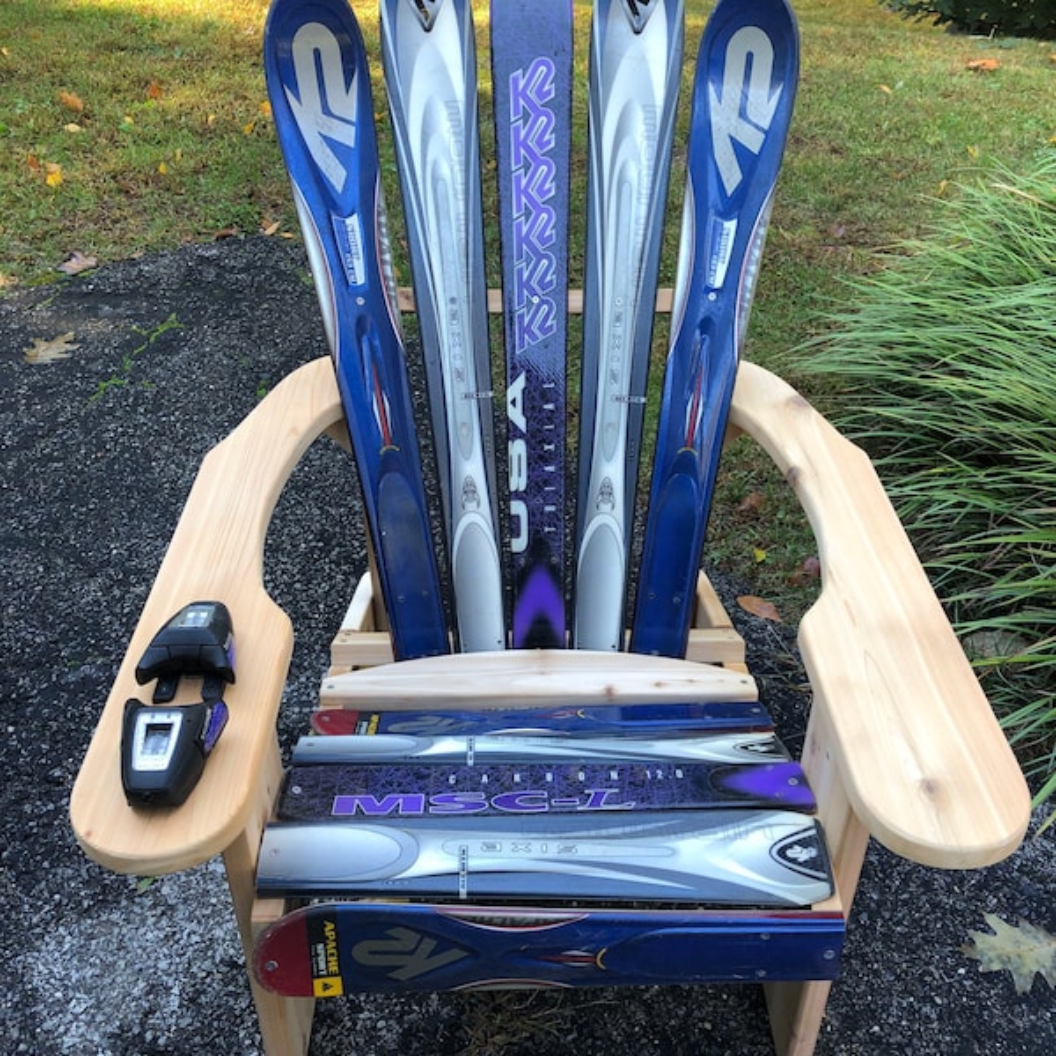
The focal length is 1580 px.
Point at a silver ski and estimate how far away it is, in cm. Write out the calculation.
Pixel: (558, 858)
Edges: (263, 858), (828, 858)
Size in pixels = 828 - 263 = 565 px
Physical size ~ 54.0 cm
Distance = focal length * physical size / size in pixels = 1580 * 54.0 / 565 = 151.0 cm
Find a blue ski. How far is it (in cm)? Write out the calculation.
Pixel: (534, 949)
Edges: (254, 954), (840, 944)
Size in pixels = sqrt((840 - 254)**2 + (954 - 944)**2) = 586 px
Physical size ~ 54.6 cm
Distance = focal length * physical size / size in pixels = 1580 * 54.6 / 586 = 147.2 cm
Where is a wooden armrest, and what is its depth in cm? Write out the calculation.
Pixel: (257, 632)
Edges: (141, 872), (300, 368)
Size in pixels = sqrt((300 - 141)**2 + (872 - 368)**2) = 528 px
Physical size ~ 49.5 cm
Distance = focal length * physical size / size in pixels = 1580 * 49.5 / 528 = 148.1 cm
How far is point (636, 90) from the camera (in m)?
1.835
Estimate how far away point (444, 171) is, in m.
1.850
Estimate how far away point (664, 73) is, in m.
1.826
